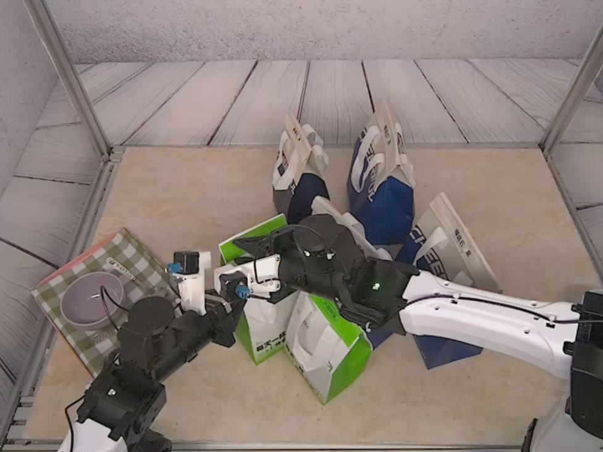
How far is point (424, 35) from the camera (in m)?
1.034
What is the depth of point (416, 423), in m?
0.807
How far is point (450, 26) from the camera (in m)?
1.019
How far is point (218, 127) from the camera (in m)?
1.224
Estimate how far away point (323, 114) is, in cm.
119.8
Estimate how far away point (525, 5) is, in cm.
98.0
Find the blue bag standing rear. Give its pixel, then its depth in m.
(382, 199), 0.947 m
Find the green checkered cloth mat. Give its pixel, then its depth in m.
(118, 255), 1.023 m
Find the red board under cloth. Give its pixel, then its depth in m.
(119, 232), 1.053 m
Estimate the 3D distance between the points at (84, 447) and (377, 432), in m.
0.482
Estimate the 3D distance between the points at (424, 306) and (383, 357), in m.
0.400
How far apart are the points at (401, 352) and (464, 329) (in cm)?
41.2
